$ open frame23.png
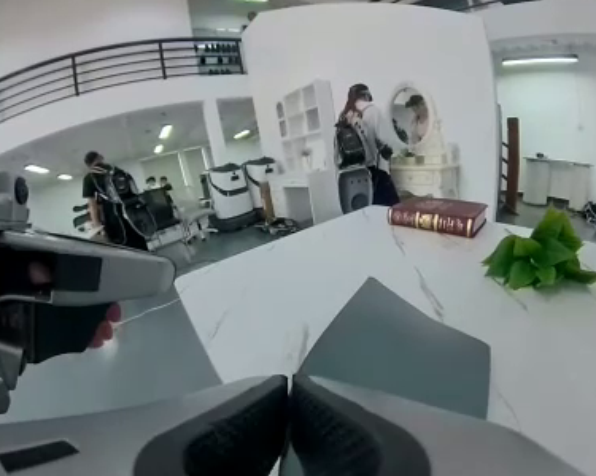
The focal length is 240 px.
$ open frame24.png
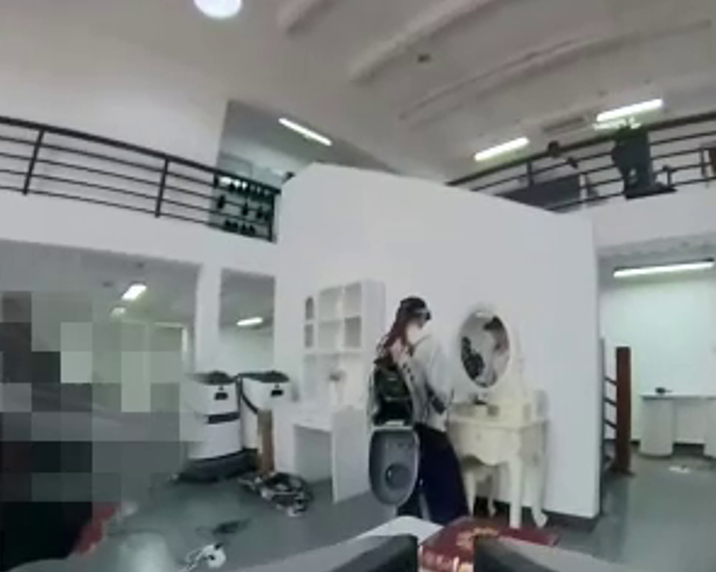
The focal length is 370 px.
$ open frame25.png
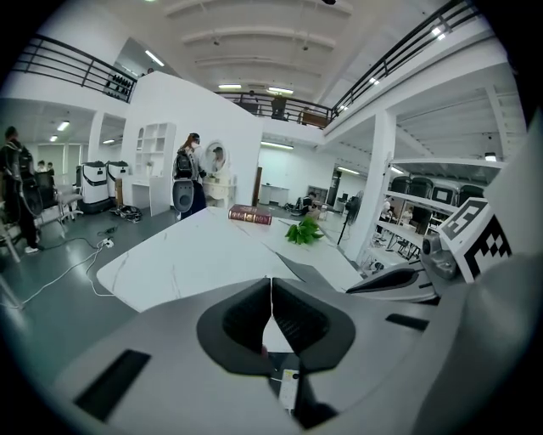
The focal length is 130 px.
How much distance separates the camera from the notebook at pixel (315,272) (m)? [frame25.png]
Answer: 0.34 meters or so.
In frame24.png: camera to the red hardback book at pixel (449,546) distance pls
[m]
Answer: Roughly 0.54 meters.
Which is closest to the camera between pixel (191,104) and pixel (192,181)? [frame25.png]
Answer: That's pixel (192,181).
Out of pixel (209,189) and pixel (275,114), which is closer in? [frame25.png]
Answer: Pixel (209,189), it seems.
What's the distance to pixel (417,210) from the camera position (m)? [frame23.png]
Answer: The depth is 0.58 meters.
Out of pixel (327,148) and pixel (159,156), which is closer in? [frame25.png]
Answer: That would be pixel (159,156).
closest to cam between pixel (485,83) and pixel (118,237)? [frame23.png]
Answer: Pixel (485,83) is closer to the camera.
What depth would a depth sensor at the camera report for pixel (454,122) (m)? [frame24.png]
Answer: About 7.37 meters from the camera.
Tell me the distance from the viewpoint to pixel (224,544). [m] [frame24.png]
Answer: Depth: 1.99 meters.
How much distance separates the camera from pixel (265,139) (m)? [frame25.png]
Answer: Close to 4.51 meters.
